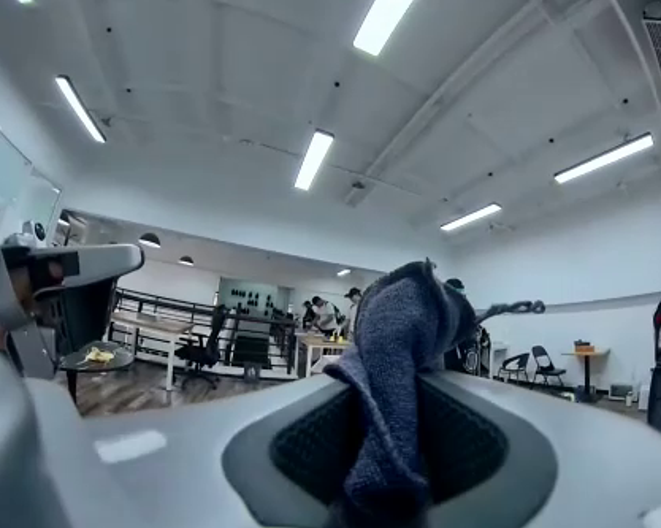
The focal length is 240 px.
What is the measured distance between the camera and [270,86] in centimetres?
253.8

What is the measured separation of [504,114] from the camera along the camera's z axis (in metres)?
1.95

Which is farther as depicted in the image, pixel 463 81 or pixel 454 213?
pixel 454 213

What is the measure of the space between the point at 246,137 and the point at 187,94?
1.06 metres

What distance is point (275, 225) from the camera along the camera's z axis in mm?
4260

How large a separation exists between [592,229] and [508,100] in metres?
2.54

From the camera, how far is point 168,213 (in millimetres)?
3780

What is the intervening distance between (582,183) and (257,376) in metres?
5.92

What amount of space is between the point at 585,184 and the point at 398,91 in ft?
10.69

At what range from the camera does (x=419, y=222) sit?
16.543 ft

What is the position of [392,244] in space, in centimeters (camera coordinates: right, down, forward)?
(128.8, -39.9, 489.7)

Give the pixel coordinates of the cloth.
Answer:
(398, 367)

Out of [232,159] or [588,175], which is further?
[232,159]

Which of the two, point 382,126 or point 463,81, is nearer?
point 463,81

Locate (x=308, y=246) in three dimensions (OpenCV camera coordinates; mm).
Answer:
(-404, -311, 4375)

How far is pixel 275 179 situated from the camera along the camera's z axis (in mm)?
4365

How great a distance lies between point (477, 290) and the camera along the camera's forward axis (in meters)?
4.46

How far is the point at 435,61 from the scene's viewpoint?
174.7cm
